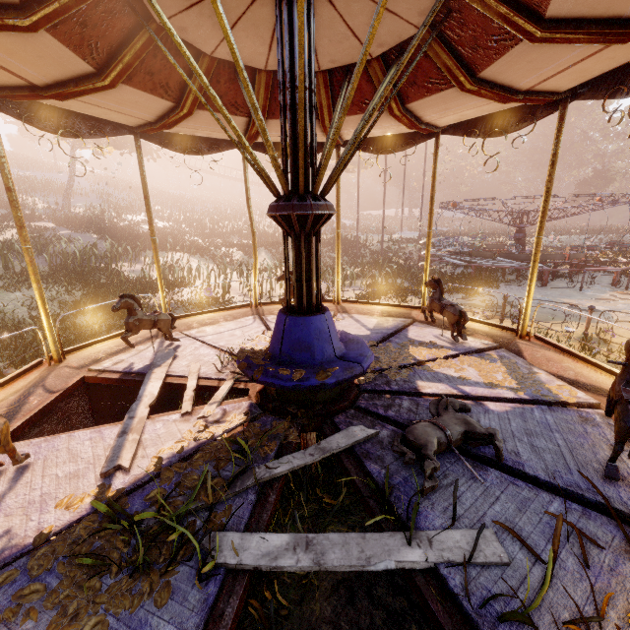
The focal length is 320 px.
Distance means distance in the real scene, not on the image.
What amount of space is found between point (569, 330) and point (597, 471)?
287 inches

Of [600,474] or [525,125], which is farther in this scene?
[525,125]

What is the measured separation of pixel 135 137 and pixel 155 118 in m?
1.05

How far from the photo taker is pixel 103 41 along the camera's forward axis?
2963mm

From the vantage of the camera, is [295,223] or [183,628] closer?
[183,628]

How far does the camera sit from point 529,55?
9.93ft

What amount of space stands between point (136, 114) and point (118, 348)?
350 cm

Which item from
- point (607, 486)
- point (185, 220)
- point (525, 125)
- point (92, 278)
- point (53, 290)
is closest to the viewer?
point (607, 486)

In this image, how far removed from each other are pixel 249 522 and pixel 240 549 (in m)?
0.25

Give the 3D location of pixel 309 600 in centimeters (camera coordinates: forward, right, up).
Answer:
(215, -4, -196)

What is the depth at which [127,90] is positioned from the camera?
3656mm

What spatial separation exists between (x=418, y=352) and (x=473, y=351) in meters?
0.88

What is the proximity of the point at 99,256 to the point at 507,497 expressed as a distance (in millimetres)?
18801

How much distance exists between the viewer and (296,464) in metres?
2.70

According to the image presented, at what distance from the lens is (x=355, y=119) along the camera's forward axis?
490 centimetres

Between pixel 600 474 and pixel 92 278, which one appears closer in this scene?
pixel 600 474

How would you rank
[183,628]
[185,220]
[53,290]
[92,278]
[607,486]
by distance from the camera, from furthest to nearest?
1. [185,220]
2. [92,278]
3. [53,290]
4. [607,486]
5. [183,628]

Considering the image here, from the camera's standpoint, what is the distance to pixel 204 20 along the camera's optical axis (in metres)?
3.21

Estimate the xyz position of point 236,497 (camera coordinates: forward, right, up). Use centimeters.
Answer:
(242, -60, -140)

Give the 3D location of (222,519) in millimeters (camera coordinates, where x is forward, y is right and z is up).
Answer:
(2246, -656, -1456)

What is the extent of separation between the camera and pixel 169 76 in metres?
3.75

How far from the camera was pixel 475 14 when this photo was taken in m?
2.85

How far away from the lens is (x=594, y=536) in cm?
207
